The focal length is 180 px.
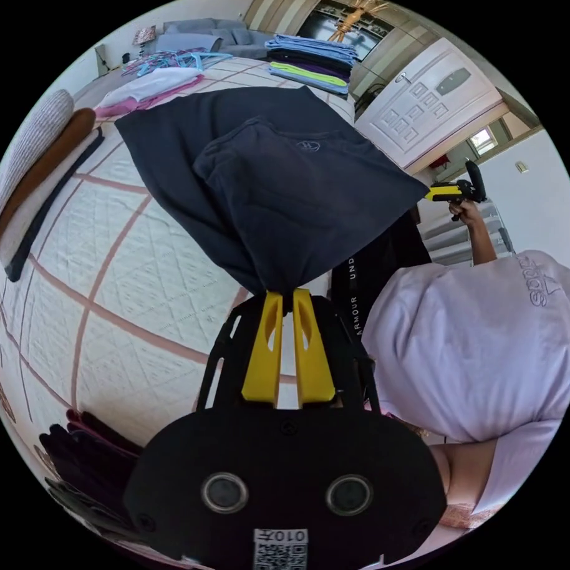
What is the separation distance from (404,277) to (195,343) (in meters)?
0.499

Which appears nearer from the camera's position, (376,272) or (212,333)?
(212,333)

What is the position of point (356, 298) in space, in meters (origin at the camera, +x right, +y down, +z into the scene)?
(0.200, 0.036, 0.466)

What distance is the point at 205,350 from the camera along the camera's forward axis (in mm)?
237

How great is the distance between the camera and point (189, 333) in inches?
9.20

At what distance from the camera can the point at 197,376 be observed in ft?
0.729

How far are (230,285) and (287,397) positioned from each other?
0.742 ft

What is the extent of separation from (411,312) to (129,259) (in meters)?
0.578

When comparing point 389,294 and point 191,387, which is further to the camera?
point 389,294

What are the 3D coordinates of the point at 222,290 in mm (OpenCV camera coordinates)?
(-98, 9, 264)

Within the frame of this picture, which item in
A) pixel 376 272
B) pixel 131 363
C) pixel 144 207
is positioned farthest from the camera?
pixel 376 272

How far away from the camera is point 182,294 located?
241mm

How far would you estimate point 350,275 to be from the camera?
49.2 cm

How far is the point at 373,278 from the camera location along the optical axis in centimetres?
45.0

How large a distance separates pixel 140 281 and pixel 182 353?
13.4 centimetres

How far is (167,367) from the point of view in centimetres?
21.0

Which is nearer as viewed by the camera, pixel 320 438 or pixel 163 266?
pixel 320 438

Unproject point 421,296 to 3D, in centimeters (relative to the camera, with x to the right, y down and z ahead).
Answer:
(32.7, 2.4, 34.3)

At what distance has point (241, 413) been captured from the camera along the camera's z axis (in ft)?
0.159

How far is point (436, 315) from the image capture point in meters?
0.288

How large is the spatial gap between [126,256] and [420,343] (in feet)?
1.935

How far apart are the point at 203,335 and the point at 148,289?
11.6cm

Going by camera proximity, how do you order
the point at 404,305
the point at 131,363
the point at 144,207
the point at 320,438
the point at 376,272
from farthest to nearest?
the point at 376,272
the point at 404,305
the point at 144,207
the point at 131,363
the point at 320,438
